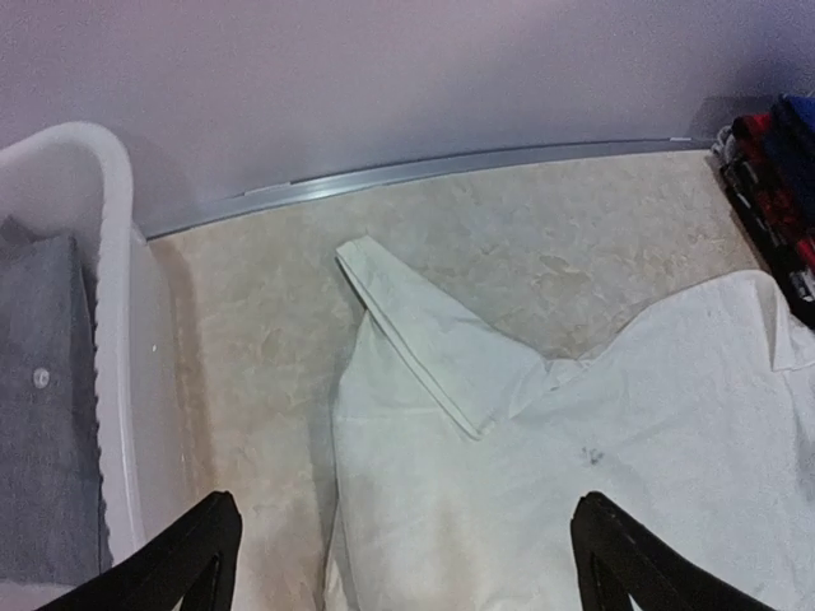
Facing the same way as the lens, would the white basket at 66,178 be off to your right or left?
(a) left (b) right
a
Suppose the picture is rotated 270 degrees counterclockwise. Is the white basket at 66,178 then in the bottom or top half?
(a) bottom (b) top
b
